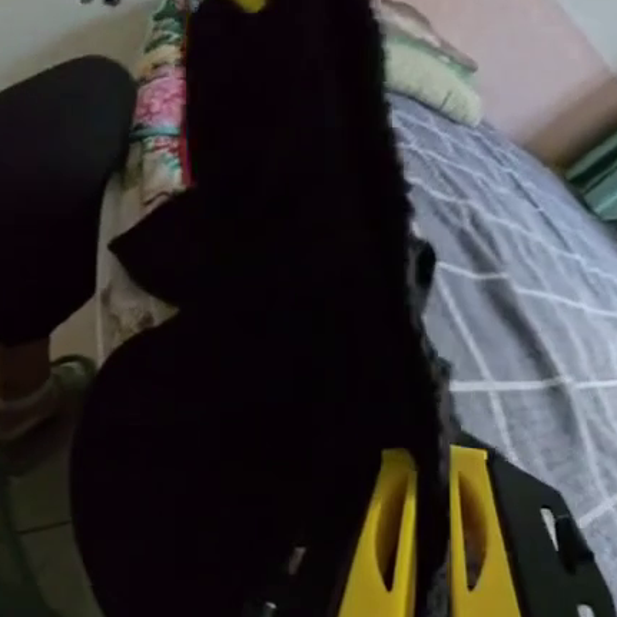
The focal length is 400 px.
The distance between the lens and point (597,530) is 32 cm.
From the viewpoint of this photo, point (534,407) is 41 cm away.
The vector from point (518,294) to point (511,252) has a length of 13 cm.
